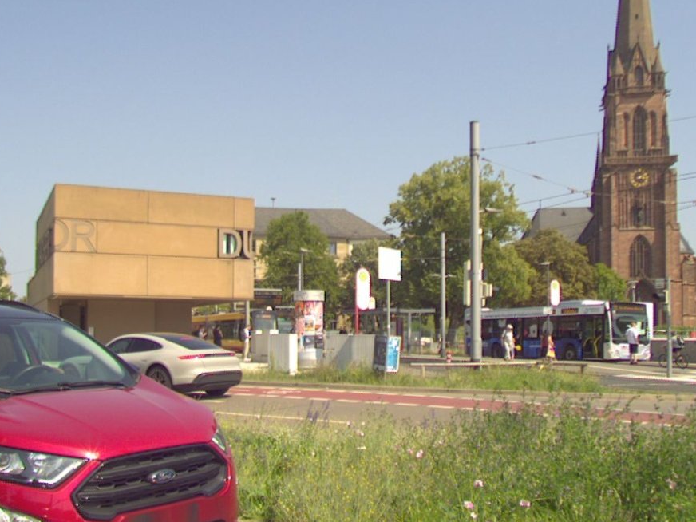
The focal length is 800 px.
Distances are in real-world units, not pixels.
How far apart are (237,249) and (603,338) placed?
17.6 metres

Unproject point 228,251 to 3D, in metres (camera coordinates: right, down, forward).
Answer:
(-5.68, -0.40, 37.18)

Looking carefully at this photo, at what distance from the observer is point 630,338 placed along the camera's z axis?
3554cm

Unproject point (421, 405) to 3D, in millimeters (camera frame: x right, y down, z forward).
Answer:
(1434, 2778, 15788)

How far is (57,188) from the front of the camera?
33.8 meters

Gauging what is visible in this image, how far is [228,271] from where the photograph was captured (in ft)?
121

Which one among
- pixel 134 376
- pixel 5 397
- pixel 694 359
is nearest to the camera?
pixel 5 397

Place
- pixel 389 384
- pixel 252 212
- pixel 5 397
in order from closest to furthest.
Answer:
pixel 5 397
pixel 389 384
pixel 252 212

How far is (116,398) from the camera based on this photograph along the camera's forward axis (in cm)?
407

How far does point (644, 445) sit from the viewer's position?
6259mm

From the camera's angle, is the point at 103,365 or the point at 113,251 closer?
the point at 103,365

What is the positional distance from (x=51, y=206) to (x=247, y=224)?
8879 mm

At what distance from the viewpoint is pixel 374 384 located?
64.1 ft

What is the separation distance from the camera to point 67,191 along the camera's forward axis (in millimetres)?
34043

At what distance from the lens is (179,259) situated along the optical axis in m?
35.9

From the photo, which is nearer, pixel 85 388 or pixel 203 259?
pixel 85 388

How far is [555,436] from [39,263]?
3987 centimetres

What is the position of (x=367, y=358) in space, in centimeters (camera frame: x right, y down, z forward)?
(48, 255, 2131)

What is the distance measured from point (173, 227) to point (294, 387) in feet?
57.7

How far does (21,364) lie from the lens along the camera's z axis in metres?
5.56

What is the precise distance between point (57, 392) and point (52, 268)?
106ft

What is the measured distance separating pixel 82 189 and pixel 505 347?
20681 mm

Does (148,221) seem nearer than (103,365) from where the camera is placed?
No
